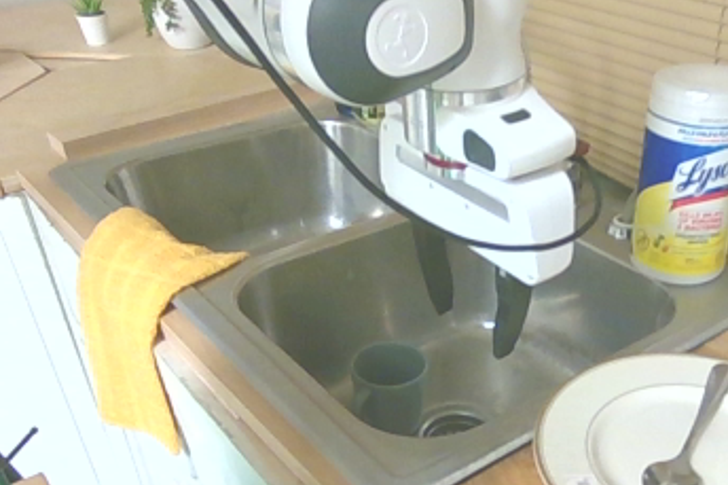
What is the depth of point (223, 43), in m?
0.546
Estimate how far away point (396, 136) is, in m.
0.653
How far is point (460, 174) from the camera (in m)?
0.601
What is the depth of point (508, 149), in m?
0.534
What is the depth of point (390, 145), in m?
0.666
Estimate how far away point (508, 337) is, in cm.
66.6
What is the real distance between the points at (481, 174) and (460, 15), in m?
0.106
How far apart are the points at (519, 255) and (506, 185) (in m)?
0.053
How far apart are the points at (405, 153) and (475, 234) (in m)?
0.099
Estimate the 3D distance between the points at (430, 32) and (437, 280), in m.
0.263
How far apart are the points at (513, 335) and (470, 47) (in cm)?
23.6
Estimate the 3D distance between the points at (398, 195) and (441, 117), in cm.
14.1
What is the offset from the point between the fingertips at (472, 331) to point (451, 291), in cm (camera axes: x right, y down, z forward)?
-1.9, -3.6, 1.9
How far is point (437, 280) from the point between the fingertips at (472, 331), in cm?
5.3
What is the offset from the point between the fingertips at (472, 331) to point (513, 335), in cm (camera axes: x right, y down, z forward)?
3.3, 0.5, -4.3
